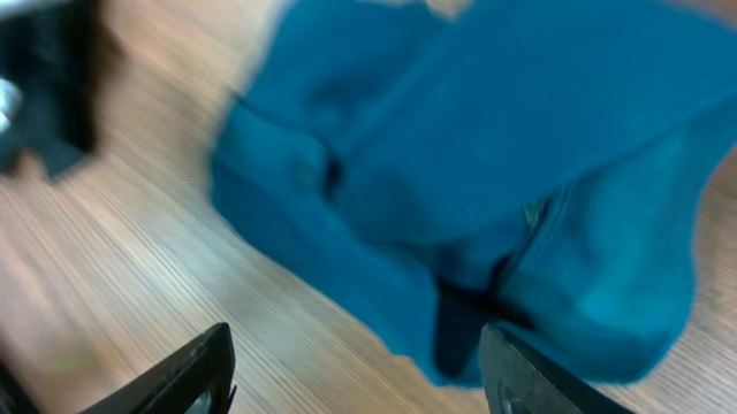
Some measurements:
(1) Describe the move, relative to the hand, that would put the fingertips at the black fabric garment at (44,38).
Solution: Left by 25.7 centimetres; up by 7.0 centimetres; forward by 25.0 centimetres
